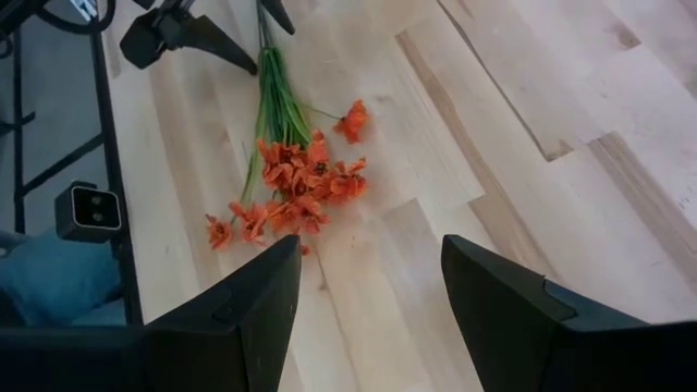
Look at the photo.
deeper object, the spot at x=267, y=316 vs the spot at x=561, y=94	the spot at x=561, y=94
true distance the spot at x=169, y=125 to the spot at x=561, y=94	36.2 cm
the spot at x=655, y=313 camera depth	19.4 cm
